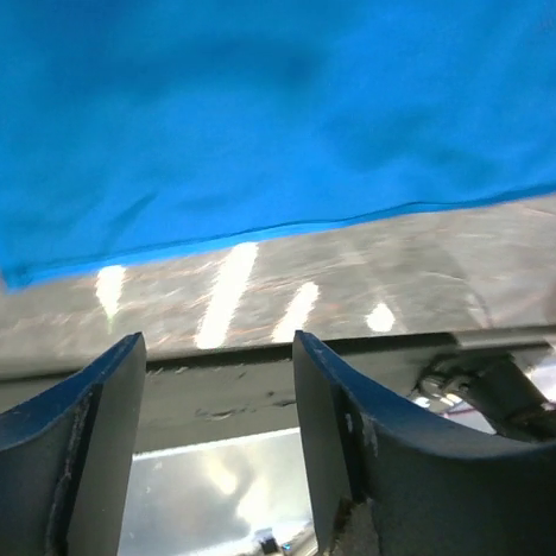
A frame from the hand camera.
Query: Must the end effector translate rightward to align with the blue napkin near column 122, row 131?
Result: No.
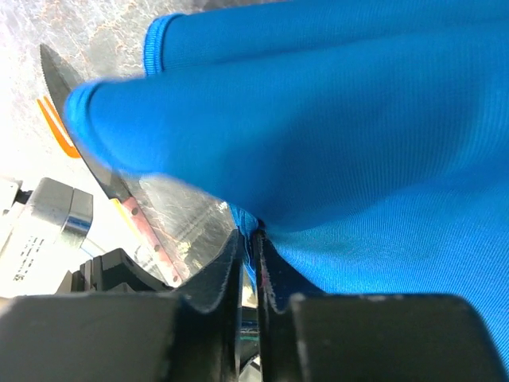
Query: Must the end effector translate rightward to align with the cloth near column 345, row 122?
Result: Yes.
